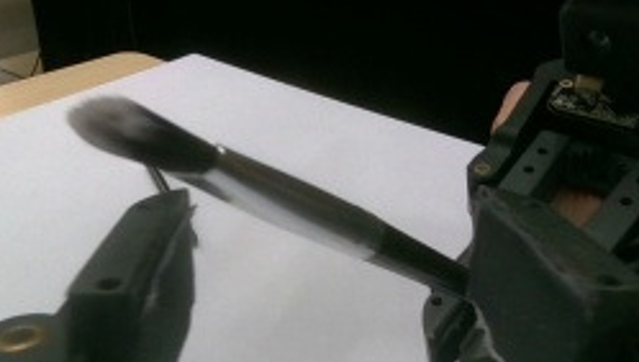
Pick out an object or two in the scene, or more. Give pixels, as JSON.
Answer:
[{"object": "brush", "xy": [250, 181]}]

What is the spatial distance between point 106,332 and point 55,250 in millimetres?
276

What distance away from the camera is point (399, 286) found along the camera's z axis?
1.093 ft

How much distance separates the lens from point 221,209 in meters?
0.373

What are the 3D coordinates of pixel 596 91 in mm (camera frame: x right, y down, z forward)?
(93, -30, 195)

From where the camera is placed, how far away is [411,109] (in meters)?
1.090

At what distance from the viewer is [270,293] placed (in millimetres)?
310

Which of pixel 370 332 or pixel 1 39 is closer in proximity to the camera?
pixel 370 332

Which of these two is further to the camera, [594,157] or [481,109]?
[481,109]

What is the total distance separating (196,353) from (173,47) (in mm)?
1257

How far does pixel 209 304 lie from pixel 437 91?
32.86 inches

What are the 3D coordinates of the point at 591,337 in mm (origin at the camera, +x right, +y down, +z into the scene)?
(34, 20, 73)

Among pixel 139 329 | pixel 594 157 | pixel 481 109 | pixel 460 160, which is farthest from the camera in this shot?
pixel 481 109

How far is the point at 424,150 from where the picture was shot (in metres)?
0.499

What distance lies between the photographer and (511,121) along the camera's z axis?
20.2 centimetres

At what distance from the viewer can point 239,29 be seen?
1.252m

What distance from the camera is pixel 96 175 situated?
1.273 ft

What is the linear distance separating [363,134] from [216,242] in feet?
0.697
